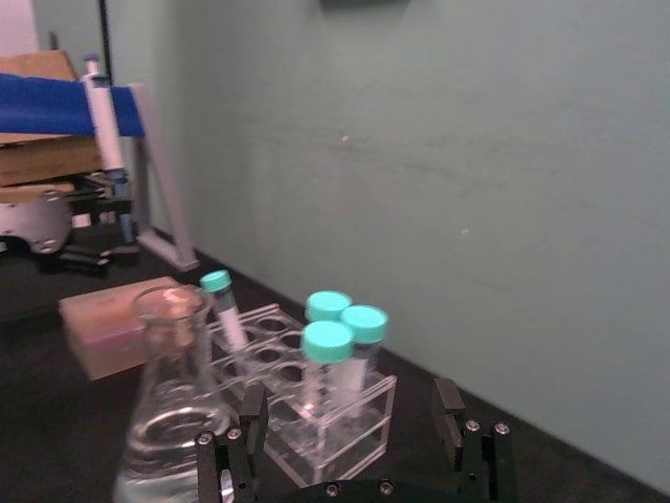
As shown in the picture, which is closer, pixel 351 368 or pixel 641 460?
pixel 351 368

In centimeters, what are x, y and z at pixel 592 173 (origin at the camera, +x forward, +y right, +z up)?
(61.3, 38.8, 11.9)

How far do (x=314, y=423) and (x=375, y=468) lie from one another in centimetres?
9.2

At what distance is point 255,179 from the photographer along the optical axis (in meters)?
1.159

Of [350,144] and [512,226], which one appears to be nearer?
[512,226]

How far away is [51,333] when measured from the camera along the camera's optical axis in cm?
45.3

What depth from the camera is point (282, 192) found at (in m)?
1.097

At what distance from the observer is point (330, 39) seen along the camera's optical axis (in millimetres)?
885

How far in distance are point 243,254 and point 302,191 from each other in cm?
36.2

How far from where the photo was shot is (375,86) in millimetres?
836

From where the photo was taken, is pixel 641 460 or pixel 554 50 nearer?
pixel 554 50

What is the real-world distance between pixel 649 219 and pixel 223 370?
605 mm

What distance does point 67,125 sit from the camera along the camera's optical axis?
51.5cm

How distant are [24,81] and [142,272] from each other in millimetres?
287

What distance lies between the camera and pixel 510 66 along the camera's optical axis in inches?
25.88

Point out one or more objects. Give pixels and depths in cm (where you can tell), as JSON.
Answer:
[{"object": "blue-and-white pipette", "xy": [103, 116], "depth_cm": 52.2}, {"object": "brownish-pink box", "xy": [106, 328], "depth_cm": 38.6}, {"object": "conical glass flask", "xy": [169, 420]}, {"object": "clear acrylic rack", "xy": [351, 424]}]

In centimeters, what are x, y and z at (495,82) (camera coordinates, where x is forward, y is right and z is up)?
(67.8, 26.9, 28.2)

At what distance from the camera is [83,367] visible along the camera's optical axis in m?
0.405
